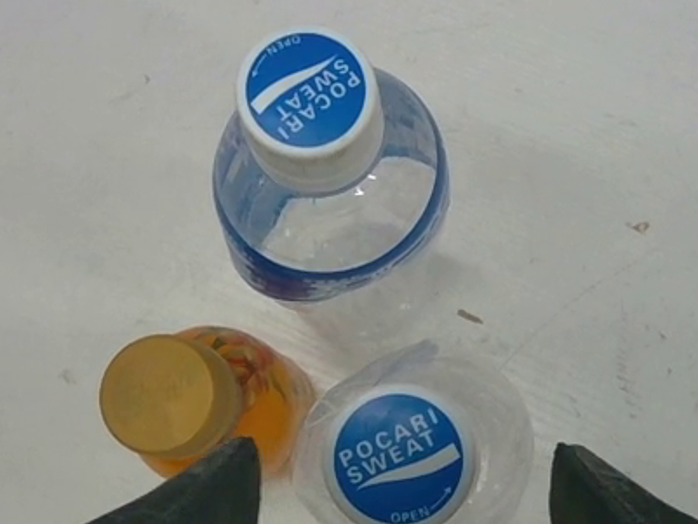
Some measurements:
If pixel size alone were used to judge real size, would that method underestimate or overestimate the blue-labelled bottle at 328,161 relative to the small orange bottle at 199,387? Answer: Overestimate.
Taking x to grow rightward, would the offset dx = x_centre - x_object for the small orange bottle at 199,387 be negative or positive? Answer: Positive.
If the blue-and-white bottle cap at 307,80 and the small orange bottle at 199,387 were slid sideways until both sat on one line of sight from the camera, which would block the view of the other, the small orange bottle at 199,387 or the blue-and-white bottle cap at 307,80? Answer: The blue-and-white bottle cap.
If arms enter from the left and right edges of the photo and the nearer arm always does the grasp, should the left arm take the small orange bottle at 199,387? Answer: Yes.
